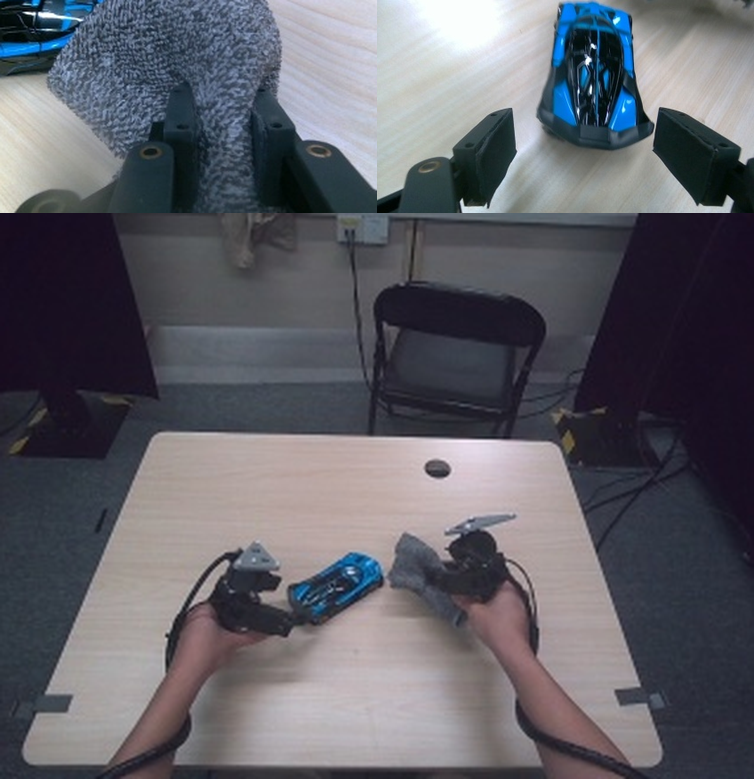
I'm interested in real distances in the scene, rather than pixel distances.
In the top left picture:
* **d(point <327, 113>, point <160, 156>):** 118 millimeters
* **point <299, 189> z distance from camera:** 65 millimeters
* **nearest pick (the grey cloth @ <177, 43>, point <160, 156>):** point <160, 156>
